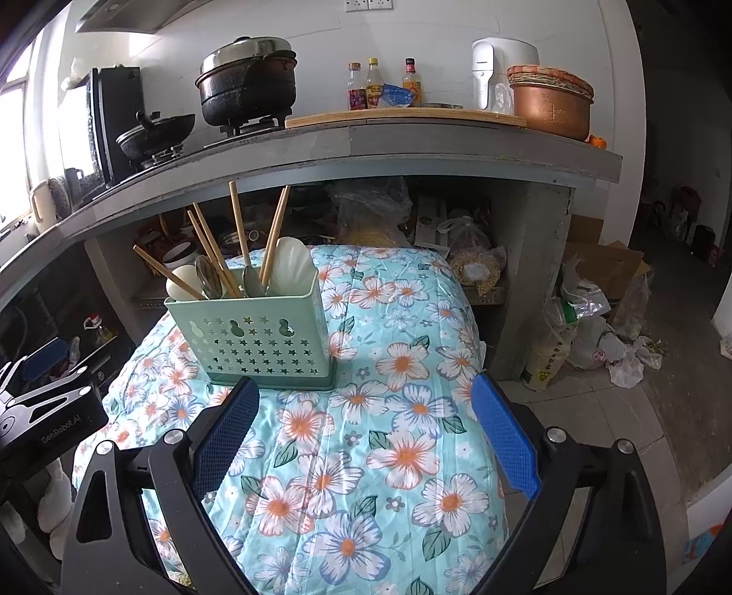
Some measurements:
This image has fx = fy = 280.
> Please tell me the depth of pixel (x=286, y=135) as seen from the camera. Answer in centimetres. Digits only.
44.0
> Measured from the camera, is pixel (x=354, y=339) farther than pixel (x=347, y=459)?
yes
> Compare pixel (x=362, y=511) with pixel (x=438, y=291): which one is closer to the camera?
pixel (x=362, y=511)
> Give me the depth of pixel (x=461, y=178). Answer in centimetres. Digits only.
90.0
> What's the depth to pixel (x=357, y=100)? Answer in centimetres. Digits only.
79.4
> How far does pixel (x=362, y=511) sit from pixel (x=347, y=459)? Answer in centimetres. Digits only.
6.0
